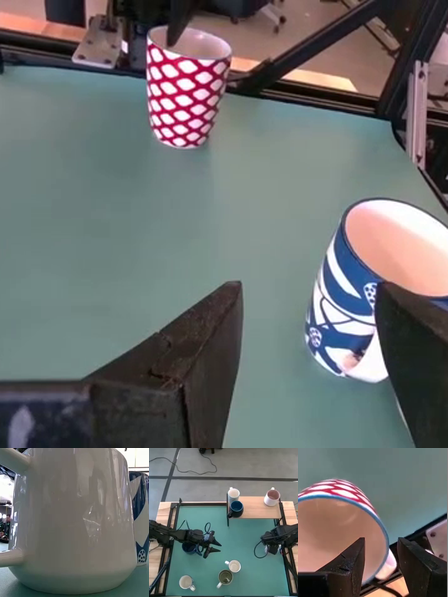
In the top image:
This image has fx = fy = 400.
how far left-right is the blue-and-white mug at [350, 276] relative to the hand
right 0.033 m
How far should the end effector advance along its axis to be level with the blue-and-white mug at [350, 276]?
roughly 0.108 m
